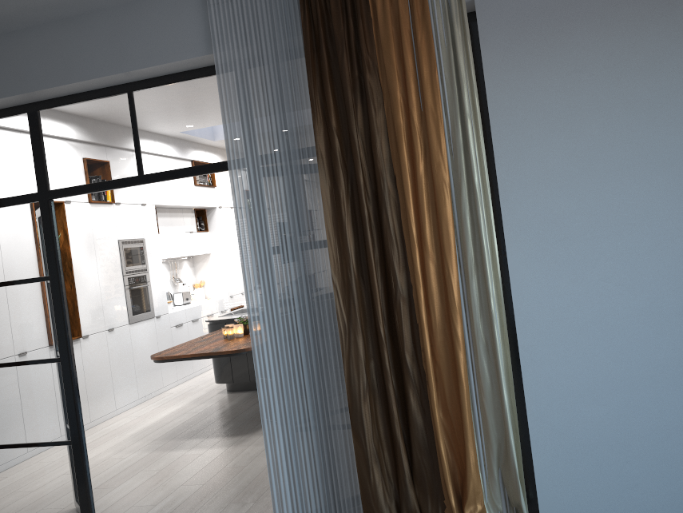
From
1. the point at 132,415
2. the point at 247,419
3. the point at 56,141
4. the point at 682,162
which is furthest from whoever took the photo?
the point at 132,415

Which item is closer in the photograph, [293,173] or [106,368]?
[293,173]

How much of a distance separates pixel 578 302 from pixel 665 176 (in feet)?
2.31

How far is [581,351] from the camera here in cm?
343

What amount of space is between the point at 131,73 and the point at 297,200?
1.25 meters

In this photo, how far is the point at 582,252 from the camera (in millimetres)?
3410

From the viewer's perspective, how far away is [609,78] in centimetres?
334

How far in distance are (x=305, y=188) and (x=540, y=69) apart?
129 cm

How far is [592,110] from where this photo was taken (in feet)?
11.0

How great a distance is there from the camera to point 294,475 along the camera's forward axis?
3.76 metres

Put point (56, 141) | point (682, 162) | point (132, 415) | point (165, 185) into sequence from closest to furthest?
point (682, 162)
point (56, 141)
point (132, 415)
point (165, 185)

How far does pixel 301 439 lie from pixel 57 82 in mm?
2456

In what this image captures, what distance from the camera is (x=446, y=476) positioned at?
342cm

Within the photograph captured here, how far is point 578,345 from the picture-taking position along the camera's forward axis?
344cm

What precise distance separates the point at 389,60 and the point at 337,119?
15.1 inches

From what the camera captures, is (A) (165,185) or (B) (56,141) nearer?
(B) (56,141)

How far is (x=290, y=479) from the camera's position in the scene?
3773 millimetres

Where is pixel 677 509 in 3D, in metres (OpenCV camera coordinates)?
(1.58, 1.19, 3.37)

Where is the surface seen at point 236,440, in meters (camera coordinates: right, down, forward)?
(-0.92, 1.60, 6.17)

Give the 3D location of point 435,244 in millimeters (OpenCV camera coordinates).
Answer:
(464, -57, 3496)

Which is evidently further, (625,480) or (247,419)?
(247,419)

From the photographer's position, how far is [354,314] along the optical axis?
3511mm

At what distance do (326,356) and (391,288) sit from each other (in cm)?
53
